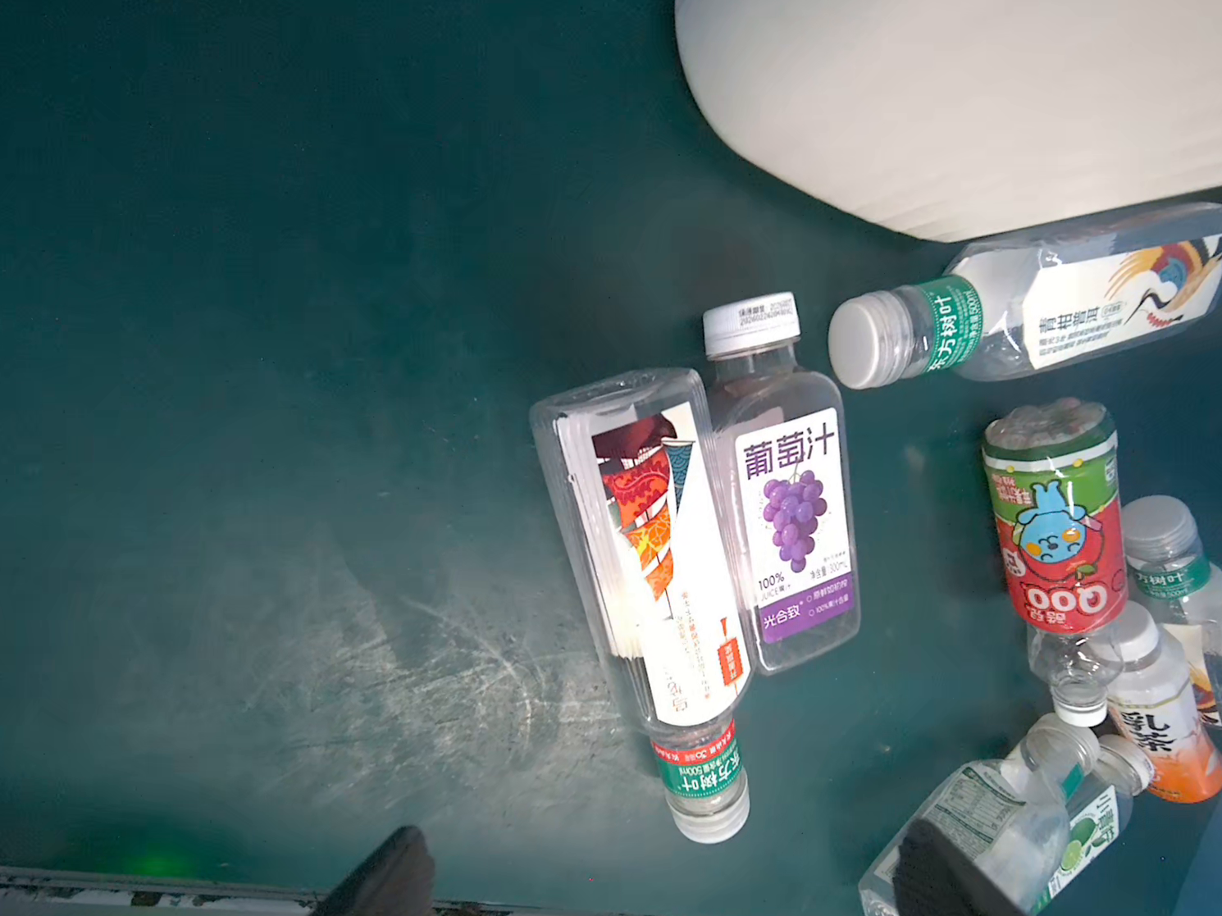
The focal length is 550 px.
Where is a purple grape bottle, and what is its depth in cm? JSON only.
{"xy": [795, 517], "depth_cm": 24.7}
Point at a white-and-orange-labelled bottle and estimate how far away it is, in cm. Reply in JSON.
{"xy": [652, 569], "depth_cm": 19.6}
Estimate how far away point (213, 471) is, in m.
0.195
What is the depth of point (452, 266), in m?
0.211
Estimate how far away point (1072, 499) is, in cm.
29.7
